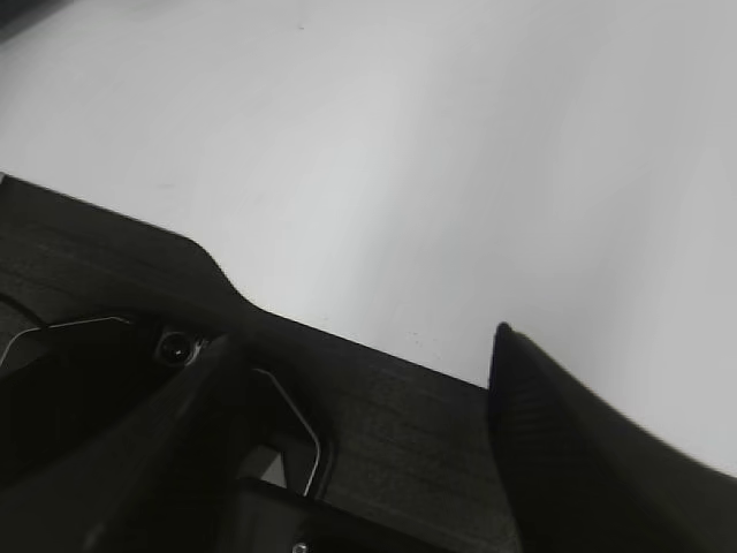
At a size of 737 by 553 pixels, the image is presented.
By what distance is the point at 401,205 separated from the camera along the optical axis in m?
0.330

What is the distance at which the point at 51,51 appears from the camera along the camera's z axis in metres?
0.345

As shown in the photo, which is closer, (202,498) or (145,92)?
(202,498)

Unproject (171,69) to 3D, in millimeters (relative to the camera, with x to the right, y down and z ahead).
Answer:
(-121, -112, 344)

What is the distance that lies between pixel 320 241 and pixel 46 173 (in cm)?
16.5

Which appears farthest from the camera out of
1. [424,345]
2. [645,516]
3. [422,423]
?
[422,423]

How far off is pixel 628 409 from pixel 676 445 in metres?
0.031

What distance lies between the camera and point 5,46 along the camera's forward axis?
34.6 cm

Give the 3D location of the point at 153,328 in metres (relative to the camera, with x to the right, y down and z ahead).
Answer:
(-0.414, 0.140, 1.082)

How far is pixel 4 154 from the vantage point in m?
0.334

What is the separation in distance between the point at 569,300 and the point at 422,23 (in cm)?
18.9

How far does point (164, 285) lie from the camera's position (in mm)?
1098

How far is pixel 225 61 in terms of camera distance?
345 millimetres

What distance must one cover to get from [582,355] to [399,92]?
18.6 cm

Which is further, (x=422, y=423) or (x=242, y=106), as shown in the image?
(x=422, y=423)

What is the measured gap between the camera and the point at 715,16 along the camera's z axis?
1.152 feet

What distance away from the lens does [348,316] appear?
318 mm
